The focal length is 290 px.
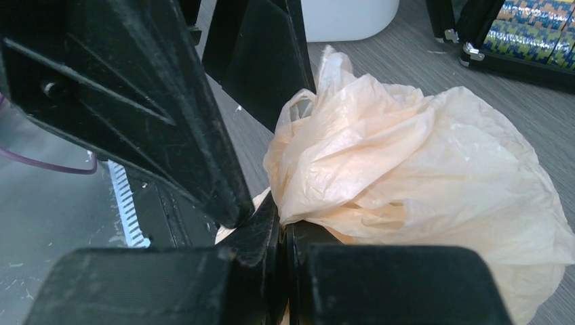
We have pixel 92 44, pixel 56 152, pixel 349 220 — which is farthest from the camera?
pixel 56 152

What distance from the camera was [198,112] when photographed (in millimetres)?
76

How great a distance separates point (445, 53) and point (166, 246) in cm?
45.7

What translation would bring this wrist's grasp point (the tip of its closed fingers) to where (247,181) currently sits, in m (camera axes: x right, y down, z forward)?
(-0.053, 0.007, 0.249)

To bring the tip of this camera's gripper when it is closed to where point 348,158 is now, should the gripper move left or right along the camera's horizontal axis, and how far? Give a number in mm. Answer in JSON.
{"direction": "right", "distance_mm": 26}

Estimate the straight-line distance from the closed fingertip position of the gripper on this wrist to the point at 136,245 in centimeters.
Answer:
33.8

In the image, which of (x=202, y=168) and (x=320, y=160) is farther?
(x=320, y=160)

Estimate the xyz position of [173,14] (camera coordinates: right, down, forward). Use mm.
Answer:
(-28, -36, 71)

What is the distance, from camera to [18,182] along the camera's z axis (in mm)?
518

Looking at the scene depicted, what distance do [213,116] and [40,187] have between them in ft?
1.925

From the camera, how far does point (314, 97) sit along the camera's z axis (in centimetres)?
12.6

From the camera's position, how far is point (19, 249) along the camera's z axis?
17.83 inches

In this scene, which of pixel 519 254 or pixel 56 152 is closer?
pixel 519 254

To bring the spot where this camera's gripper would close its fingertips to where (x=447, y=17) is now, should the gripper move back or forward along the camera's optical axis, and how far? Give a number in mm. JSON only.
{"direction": "forward", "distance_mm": 182}

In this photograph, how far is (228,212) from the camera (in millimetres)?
89

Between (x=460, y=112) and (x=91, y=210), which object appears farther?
(x=91, y=210)

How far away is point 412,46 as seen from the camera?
414 mm

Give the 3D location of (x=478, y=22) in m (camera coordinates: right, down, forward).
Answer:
(0.231, -0.173, 0.354)

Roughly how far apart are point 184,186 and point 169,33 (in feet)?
0.149

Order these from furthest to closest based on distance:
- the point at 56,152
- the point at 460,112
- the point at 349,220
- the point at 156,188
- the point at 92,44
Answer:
1. the point at 56,152
2. the point at 156,188
3. the point at 460,112
4. the point at 349,220
5. the point at 92,44

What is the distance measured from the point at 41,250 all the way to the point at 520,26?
28.07 inches

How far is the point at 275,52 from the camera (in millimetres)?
124

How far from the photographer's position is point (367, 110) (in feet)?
0.397

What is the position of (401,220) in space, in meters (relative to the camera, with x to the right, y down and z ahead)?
(0.041, 0.021, 0.106)

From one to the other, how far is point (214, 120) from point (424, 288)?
65 millimetres

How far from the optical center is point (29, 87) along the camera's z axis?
0.088 m

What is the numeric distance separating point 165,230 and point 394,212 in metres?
0.364
